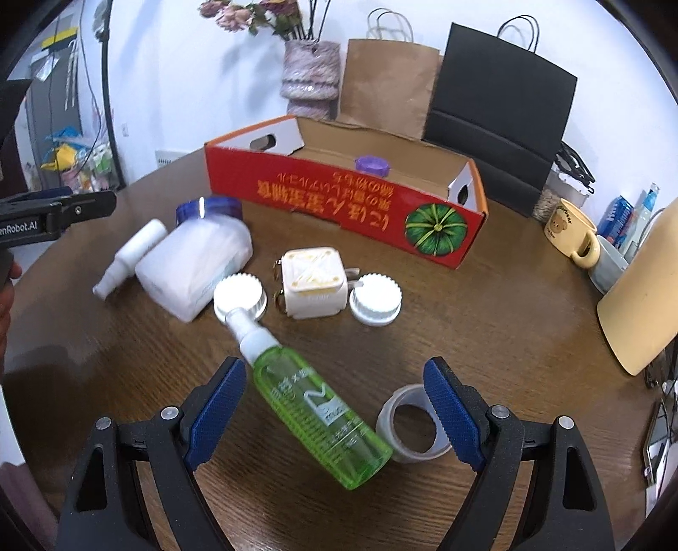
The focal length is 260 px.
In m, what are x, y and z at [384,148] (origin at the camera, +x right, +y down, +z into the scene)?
(0.082, -0.234, 0.393)

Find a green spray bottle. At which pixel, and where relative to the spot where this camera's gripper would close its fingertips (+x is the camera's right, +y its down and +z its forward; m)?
(316, 407), offset (-0.011, 0.023, -0.011)

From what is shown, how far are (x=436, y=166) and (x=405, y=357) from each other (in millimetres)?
342

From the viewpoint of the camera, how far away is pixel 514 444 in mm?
51

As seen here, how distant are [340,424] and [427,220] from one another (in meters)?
0.19

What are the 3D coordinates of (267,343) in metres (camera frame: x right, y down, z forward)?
(-0.040, 0.033, 0.145)

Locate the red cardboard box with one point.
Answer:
(339, 204)

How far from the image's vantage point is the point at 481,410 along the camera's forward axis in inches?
2.74

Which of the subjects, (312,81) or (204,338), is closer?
(204,338)

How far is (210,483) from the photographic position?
103 mm

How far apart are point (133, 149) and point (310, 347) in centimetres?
159.2

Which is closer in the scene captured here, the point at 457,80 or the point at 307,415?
the point at 307,415

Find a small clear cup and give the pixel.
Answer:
(413, 426)

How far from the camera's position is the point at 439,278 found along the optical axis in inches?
9.37

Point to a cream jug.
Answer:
(644,297)

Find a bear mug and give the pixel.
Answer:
(572, 235)

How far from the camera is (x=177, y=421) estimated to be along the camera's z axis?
6.3cm

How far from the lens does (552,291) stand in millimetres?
253

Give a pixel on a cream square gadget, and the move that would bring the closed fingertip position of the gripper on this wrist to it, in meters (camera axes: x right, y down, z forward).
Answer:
(312, 282), offset (-0.016, -0.039, 0.042)

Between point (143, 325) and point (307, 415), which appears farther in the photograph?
point (143, 325)

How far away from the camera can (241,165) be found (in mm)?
259

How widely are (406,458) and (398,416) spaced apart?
3.4 cm

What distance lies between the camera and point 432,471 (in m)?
0.12
